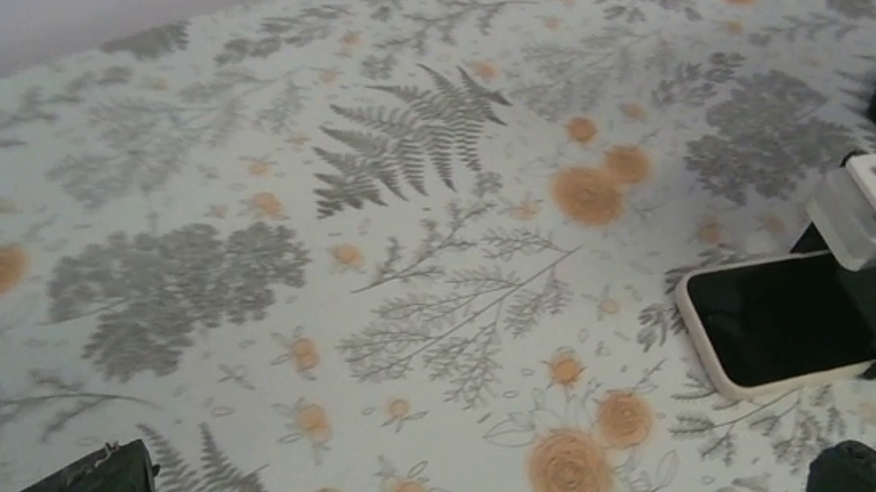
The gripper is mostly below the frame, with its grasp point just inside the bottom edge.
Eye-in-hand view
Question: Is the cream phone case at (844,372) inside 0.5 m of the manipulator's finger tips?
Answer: yes

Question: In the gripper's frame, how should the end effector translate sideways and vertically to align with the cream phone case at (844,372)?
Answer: right: 0.204 m, down: 0.157 m

